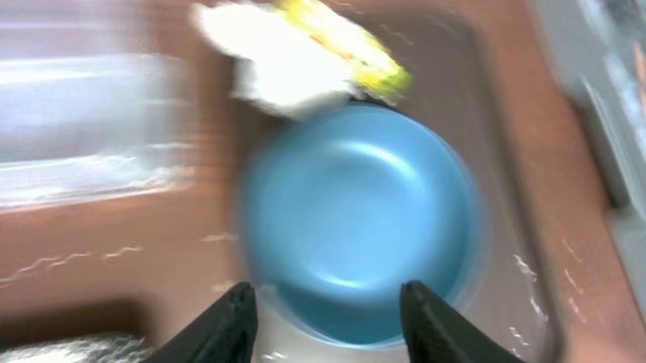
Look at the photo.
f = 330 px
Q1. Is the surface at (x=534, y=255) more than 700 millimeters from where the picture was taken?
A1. No

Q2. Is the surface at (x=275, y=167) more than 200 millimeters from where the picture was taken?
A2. Yes

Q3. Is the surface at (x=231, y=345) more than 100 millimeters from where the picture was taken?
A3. No

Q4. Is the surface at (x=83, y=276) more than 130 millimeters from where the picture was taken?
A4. Yes

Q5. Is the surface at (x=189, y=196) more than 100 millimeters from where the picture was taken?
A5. Yes

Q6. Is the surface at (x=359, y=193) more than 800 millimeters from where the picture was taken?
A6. No

